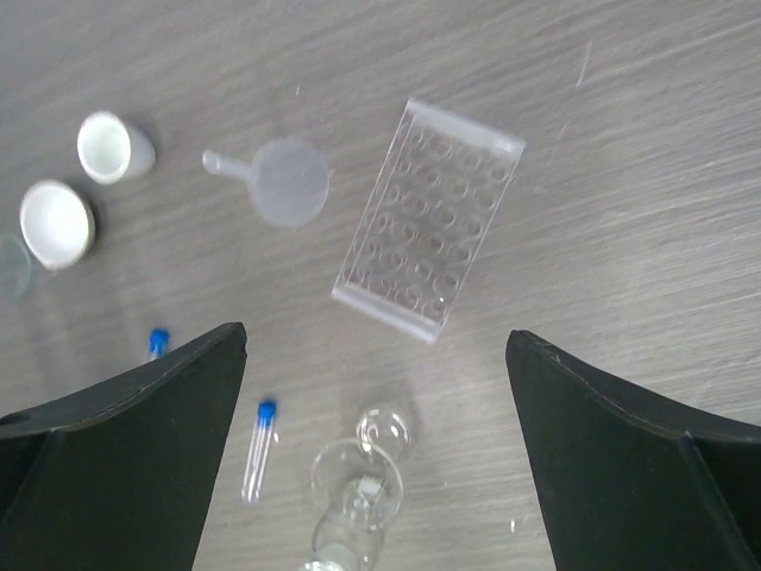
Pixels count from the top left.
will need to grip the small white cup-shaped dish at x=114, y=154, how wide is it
49 millimetres.
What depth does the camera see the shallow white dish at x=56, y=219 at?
373 millimetres.
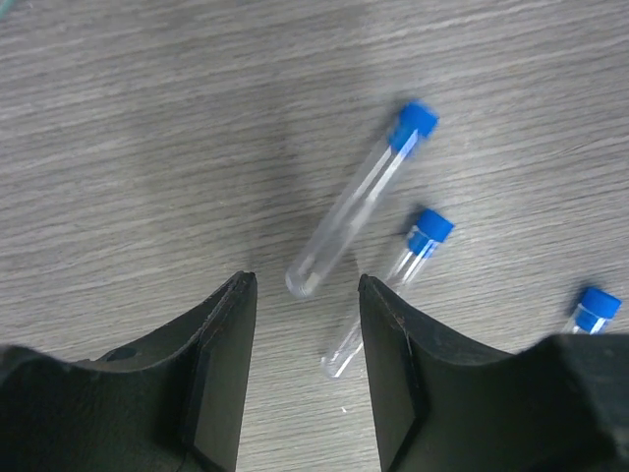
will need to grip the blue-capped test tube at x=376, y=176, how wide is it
14 millimetres.
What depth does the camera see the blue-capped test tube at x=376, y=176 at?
147 millimetres.
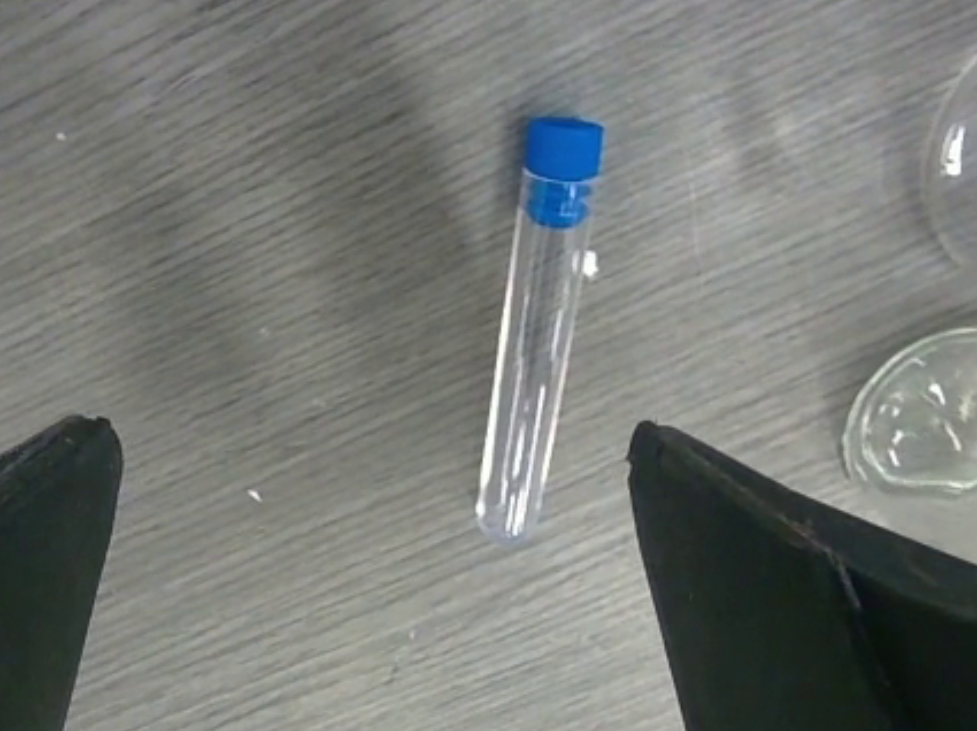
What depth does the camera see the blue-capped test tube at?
148 millimetres.
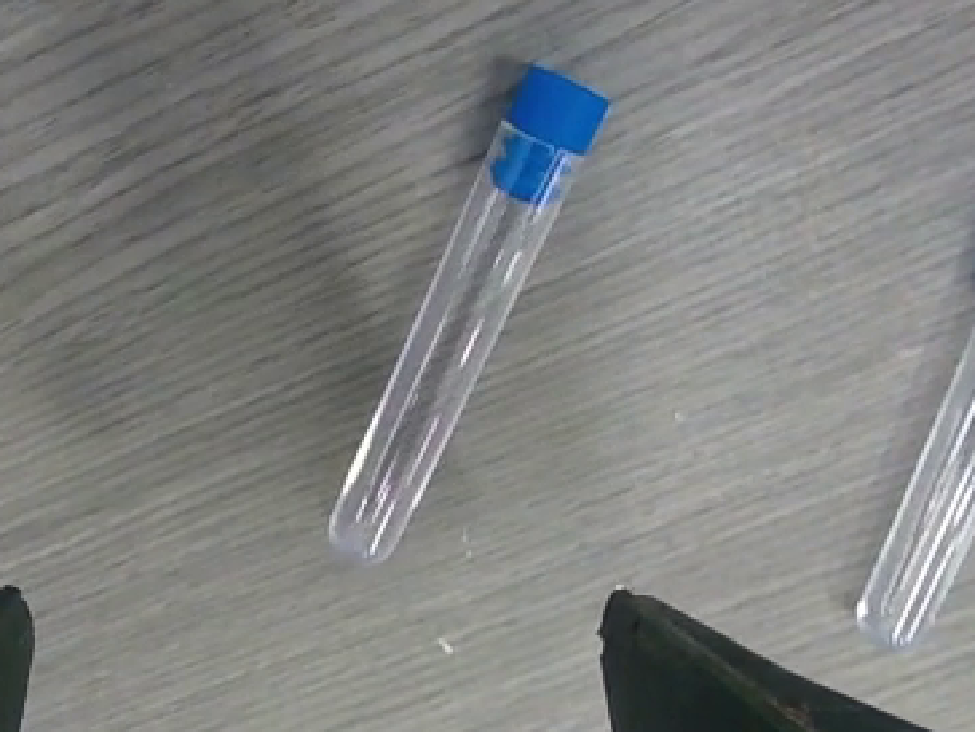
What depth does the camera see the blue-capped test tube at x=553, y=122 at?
147 millimetres.
